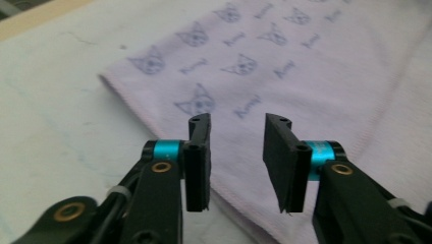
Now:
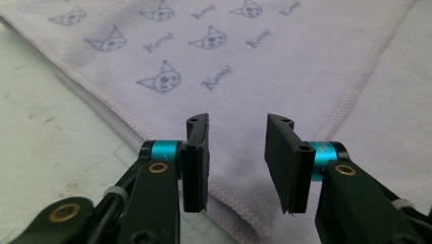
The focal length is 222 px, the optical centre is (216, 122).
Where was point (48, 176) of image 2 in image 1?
out of view
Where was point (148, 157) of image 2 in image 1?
on the gripper
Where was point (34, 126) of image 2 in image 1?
hidden
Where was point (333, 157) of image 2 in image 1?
on the gripper
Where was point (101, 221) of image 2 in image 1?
on the gripper
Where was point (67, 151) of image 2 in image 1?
hidden
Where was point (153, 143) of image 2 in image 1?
on the gripper
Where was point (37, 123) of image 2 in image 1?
hidden
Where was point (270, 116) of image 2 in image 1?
on the gripper
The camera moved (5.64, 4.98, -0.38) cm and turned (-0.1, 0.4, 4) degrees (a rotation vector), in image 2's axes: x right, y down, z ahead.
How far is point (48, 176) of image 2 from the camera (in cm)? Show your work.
Same point in image 1: out of view, so can't triangulate
Depth ≈ 12.5 cm
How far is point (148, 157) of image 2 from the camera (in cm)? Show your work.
Same point in image 1: it moves with the camera, so can't triangulate
Depth ≈ 8.1 cm
